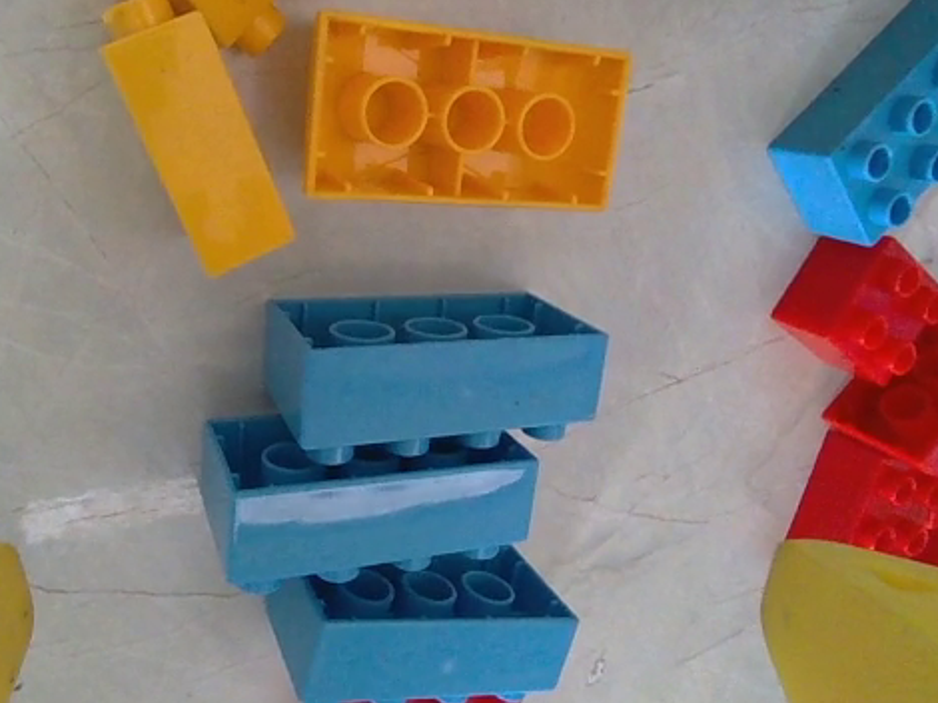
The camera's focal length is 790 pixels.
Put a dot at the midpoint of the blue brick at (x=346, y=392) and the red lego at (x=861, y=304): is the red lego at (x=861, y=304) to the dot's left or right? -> Right.
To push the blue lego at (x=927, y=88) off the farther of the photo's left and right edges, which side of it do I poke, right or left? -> Right.
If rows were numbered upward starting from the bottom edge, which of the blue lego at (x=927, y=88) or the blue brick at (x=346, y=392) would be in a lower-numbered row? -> The blue brick.
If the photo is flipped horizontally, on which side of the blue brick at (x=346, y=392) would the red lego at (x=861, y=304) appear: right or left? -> Left.
